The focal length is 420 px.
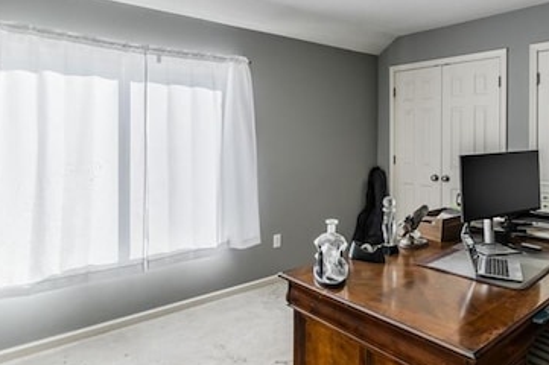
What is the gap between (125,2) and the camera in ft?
10.4

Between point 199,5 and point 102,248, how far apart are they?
1.88 metres

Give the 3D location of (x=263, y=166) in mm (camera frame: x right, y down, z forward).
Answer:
(-64, -158, 3906)

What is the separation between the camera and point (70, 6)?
301 cm

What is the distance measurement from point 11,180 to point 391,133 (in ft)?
10.7

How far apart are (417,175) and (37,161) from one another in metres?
3.17

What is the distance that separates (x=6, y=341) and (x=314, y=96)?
2878mm

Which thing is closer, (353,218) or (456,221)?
(456,221)

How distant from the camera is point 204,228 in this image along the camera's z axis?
359 cm

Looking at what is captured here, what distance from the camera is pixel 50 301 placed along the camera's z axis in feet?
10.3

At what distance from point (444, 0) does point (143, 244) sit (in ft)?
9.66

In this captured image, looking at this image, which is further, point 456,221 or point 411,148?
point 411,148

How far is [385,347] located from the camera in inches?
54.7

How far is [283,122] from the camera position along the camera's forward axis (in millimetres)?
3970

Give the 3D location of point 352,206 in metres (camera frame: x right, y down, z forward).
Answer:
(0.86, 0.24, 4.50)

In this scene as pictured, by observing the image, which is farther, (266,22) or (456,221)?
(266,22)

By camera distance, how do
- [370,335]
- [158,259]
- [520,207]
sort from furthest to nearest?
[158,259]
[520,207]
[370,335]

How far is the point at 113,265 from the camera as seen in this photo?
10.8ft

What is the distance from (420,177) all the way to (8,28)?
137 inches

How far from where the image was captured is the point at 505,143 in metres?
3.34

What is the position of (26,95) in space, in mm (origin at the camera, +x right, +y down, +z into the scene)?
(-1458, -552, 2857)

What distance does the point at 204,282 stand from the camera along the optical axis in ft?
12.2

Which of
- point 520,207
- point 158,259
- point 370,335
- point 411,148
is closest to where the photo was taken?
point 370,335
